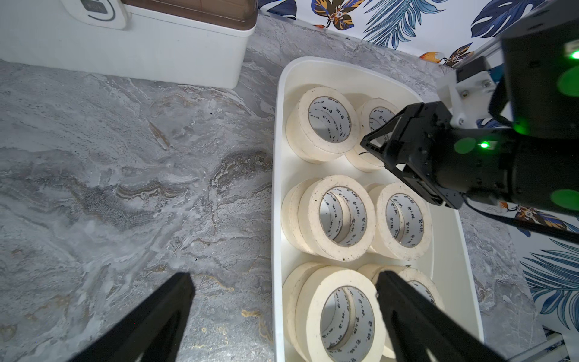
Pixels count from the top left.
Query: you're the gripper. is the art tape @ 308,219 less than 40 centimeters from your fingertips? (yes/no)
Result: yes
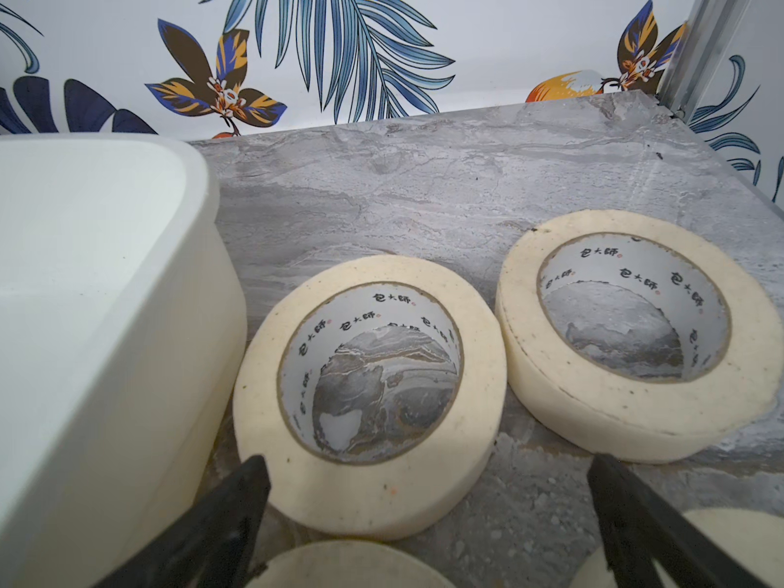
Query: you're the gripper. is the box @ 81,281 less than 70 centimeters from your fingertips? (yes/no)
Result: yes
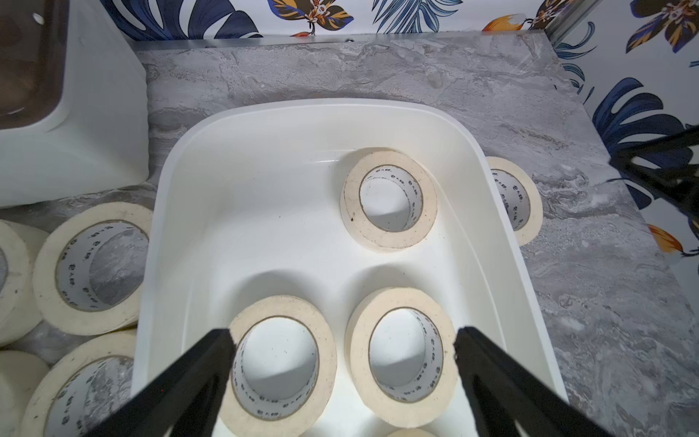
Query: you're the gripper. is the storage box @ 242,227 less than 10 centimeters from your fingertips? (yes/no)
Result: no
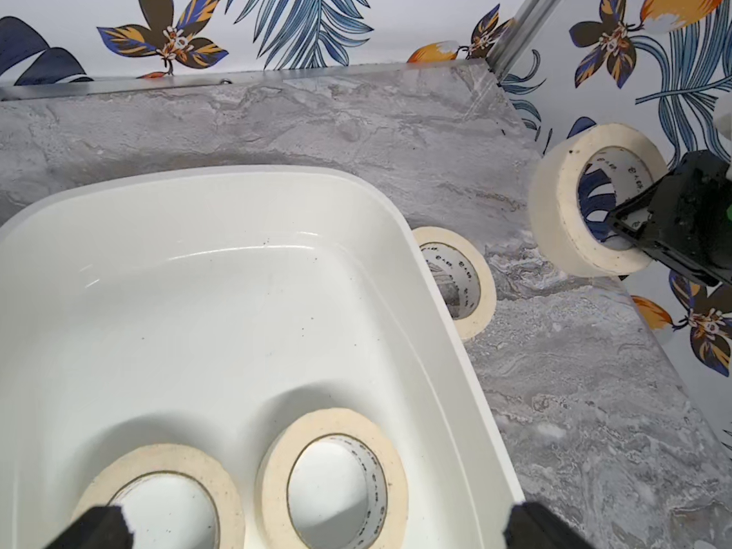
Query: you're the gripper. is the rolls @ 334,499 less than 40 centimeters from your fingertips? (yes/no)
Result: yes
